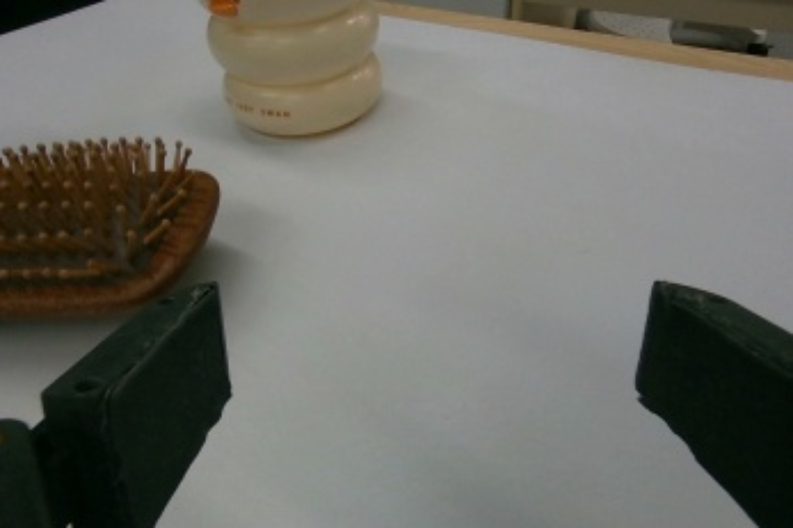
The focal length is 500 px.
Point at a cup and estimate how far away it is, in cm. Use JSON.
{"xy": [295, 62], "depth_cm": 27.0}
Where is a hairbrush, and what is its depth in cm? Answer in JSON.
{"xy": [53, 241], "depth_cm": 19.0}
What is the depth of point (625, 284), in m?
0.203
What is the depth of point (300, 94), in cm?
28.4
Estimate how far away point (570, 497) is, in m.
0.145
